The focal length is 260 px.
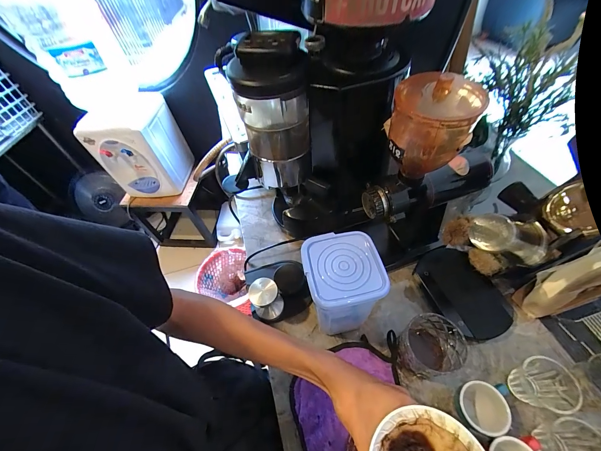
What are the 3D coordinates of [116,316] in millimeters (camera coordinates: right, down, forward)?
(-171, 85, 238)

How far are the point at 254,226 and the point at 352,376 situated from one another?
428mm

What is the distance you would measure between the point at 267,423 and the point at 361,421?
0.212 m

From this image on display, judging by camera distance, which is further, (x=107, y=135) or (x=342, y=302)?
(x=107, y=135)

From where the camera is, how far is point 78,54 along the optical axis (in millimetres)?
854

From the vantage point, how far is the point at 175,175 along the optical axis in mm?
1351

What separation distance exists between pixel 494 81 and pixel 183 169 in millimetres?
1353

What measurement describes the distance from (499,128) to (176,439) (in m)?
0.763

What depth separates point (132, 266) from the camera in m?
0.309

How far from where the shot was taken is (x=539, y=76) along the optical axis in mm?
507

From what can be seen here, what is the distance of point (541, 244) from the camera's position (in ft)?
1.393

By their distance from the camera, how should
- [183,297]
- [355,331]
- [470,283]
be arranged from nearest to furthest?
[183,297], [355,331], [470,283]

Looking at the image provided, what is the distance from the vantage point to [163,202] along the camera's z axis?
4.568ft

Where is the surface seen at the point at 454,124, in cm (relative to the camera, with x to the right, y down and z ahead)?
(17.1, -11.2, 28.3)

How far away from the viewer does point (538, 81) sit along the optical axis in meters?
0.511

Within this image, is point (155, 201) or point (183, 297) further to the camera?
point (155, 201)

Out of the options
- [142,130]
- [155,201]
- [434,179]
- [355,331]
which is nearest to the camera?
[434,179]

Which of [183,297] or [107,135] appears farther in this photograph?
[107,135]

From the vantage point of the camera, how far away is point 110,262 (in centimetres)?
28.1

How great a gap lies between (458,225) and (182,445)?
46.1 cm

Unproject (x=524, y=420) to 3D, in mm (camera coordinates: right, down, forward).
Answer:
(346, 302, 396)

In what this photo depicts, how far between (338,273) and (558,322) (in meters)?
0.433

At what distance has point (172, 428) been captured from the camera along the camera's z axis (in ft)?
0.757
